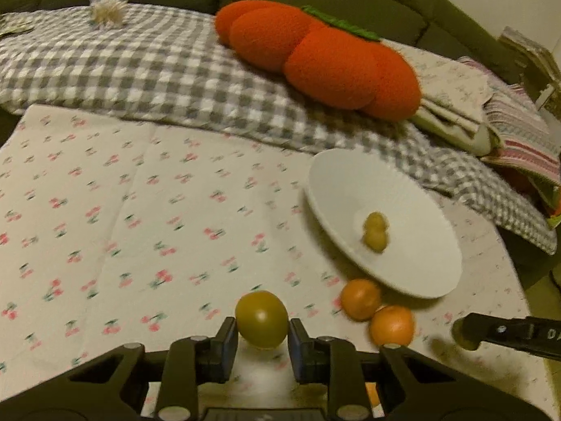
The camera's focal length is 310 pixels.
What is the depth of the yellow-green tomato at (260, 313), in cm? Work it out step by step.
Real size ~ 3.1 cm
Edges: (256, 291), (268, 350)
Size in pixels = sqrt((268 - 256)**2 + (350 - 291)**2) = 60 px
Distance = focal length * real size / size in pixels = 310 * 3.1 / 60 = 16.0 cm
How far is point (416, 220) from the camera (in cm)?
35.9
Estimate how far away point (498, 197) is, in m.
0.51
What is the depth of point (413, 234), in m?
0.35
